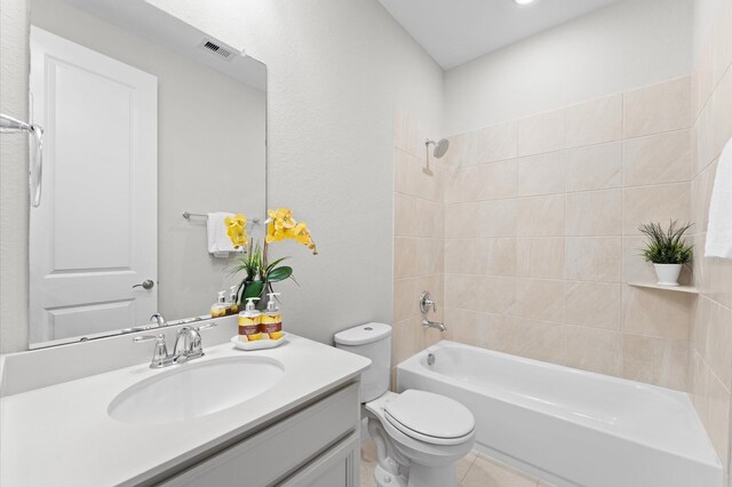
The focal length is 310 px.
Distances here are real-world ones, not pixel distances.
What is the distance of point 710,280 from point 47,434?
2163 millimetres

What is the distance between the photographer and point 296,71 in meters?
1.44

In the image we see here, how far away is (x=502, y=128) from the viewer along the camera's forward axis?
230cm

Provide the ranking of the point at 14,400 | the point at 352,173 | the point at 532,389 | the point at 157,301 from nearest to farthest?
the point at 14,400, the point at 157,301, the point at 352,173, the point at 532,389

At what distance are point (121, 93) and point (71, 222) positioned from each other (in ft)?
1.34

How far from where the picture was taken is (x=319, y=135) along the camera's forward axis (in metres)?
1.55

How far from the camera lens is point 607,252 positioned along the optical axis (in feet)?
6.23

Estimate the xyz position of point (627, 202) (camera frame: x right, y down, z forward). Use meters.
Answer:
(1.54, -0.24, 1.84)

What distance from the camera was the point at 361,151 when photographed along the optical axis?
1810 millimetres

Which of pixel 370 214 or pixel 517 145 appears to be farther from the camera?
pixel 517 145

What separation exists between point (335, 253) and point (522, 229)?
1.39 m

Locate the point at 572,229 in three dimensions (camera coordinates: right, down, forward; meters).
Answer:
(1.33, -0.09, 2.02)

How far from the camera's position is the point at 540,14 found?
1983mm

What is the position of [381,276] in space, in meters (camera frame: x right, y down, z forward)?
(0.10, 0.20, 1.95)

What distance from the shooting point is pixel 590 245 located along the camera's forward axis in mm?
1953

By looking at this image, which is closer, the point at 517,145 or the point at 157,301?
the point at 157,301

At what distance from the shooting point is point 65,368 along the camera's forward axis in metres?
0.82

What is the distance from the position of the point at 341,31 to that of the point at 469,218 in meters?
1.54

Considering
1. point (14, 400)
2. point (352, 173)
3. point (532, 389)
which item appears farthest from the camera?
point (532, 389)

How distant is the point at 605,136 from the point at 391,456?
7.22ft

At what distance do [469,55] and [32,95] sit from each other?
2528mm

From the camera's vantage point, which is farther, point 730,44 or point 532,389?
point 532,389

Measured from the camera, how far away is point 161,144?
1.04 metres
